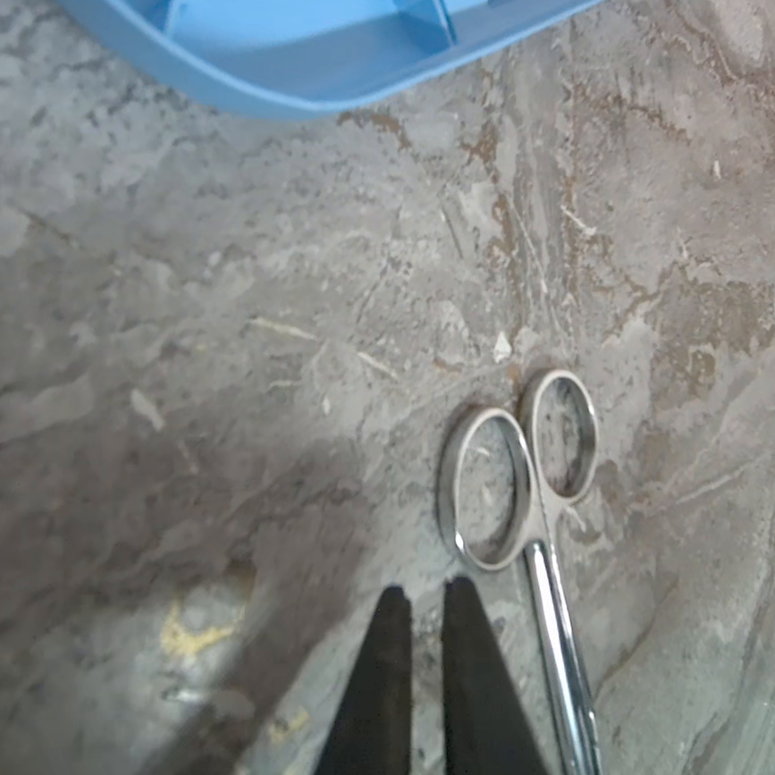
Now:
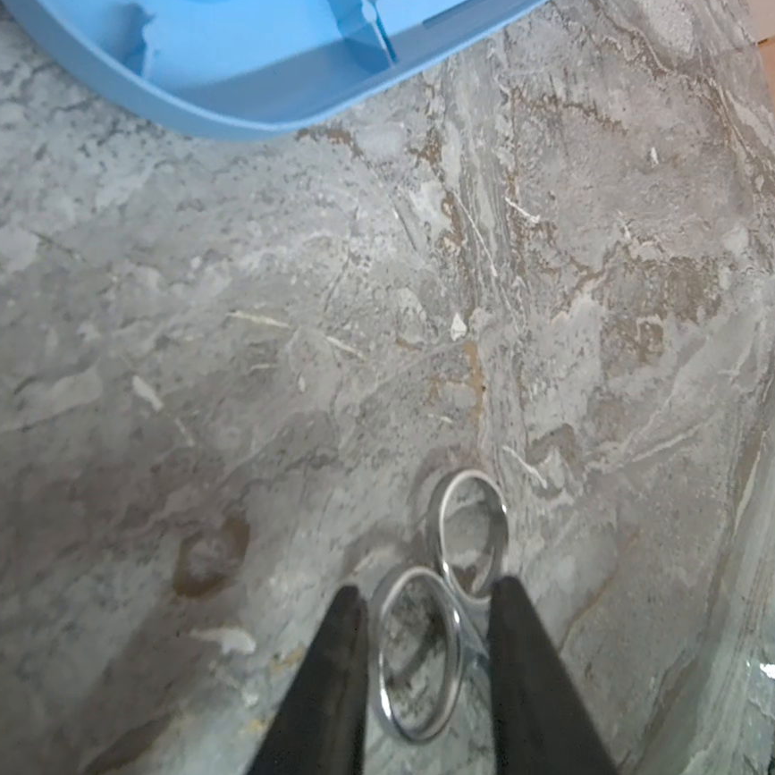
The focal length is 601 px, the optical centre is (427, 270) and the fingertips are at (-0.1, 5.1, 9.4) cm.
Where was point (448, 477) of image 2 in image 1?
[481, 517]
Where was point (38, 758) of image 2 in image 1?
out of view
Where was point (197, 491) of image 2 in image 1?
[198, 527]
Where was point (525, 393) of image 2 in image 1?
[568, 425]
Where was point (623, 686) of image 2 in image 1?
[651, 752]
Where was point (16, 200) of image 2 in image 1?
[5, 172]
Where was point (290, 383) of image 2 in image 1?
[314, 404]
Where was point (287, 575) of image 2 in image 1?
[295, 627]
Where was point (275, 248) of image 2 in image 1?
[306, 246]
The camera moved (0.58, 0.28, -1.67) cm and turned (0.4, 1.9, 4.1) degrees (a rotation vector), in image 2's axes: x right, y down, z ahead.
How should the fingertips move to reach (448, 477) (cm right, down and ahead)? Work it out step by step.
Same point in image 1: (481, 517)
Lens distortion: small
With the camera's turn undone = (481, 517) rotated by (-0.4, -1.9, -4.1) degrees = (479, 517)
Disparity in y = 517 − 477 = 40 px
Pixels from centre = 517 − 270 = 247 px
Depth = (focal length × move down − pixels from centre × move ahead) / disparity = (601 × 0.28 − 247 × (-1.67)) / 40 = (168.28 − (-412.49)) / 40 = 580.77 / 40 = 14.5 cm
Right of the camera ≈ 0.5 cm
Down from the camera ≈ 4.6 cm
Offset = (right, down, depth) − fingertips = (0.5, 4.6, 14.5) − (-0.1, 5.1, 9.4) = (0.6, -0.5, 5.1) cm
Between the fingers? no
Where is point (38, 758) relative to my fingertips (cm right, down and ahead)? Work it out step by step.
Same point in image 1: out of view, so can't triangulate
Estimated depth ≈ 8.3 cm
Right of the camera ≈ -5.4 cm
Down from the camera ≈ 6.3 cm
Offset = (right, down, depth) − fingertips = (-5.4, 6.3, 8.3) − (-0.1, 5.1, 9.4) = (-5.3, 1.2, -1.1) cm
Between the fingers? no
